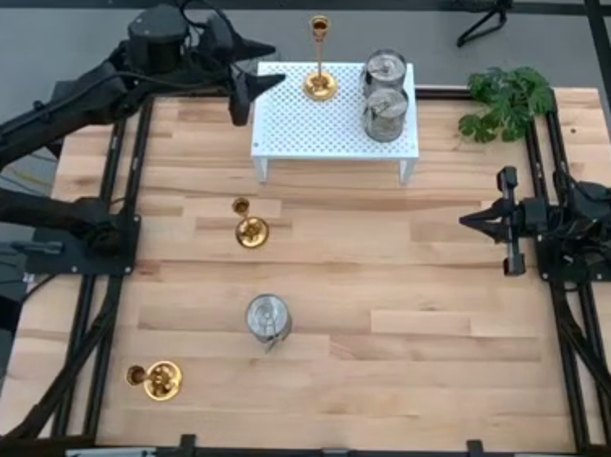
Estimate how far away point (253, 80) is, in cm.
77.0
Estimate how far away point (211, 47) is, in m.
0.72
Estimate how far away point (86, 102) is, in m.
0.69
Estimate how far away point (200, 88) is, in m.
0.77
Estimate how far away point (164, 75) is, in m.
0.73
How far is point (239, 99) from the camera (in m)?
0.74
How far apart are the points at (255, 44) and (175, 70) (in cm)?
14.0
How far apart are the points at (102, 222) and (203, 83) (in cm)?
33.6
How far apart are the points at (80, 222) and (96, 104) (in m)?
0.29
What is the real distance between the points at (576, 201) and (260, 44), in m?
0.55
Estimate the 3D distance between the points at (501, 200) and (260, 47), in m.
0.47
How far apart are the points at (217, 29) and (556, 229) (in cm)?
61.9
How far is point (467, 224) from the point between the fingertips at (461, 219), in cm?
1.4
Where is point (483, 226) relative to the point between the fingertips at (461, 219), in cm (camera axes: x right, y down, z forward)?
3.4, 0.9, -1.5
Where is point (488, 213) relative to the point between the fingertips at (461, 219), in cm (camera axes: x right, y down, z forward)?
4.4, -1.2, -1.1
